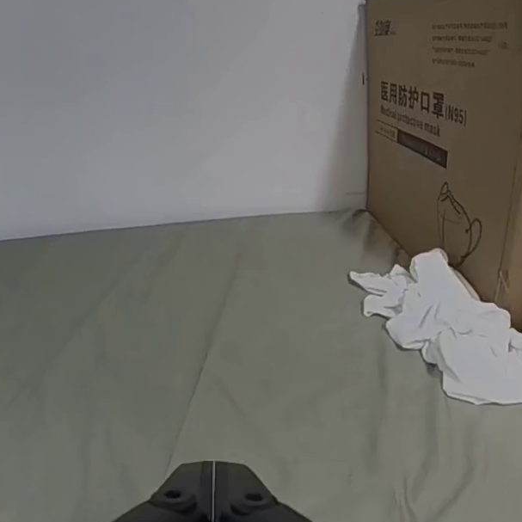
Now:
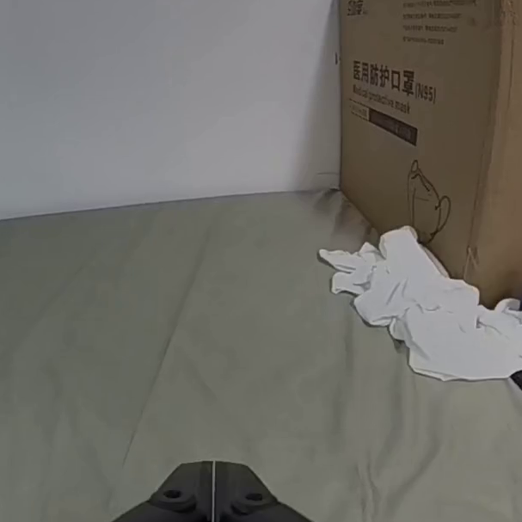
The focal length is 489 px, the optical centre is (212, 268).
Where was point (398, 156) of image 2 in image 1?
[427, 177]
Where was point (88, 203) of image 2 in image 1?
[115, 222]
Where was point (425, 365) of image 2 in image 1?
[458, 388]
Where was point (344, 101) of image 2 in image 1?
[371, 121]
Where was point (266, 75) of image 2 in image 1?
[294, 95]
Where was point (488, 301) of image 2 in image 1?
[519, 324]
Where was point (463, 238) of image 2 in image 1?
[494, 261]
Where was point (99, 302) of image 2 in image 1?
[130, 323]
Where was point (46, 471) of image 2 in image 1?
[81, 495]
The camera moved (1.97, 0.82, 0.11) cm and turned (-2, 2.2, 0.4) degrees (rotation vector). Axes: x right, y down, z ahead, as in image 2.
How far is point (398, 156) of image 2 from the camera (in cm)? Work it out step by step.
Match in image 1: (427, 177)
Lens distortion: too large to triangulate
Depth ≈ 78.9 cm
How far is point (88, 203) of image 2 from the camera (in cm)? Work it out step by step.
Match in image 1: (115, 222)
Lens distortion: small
Corrected for the turn = (115, 222) rotated by (2, -2.2, -0.4) degrees = (95, 205)
Shift in x = 95 - 88 = 7 px, too small to triangulate
Depth ≈ 114.4 cm
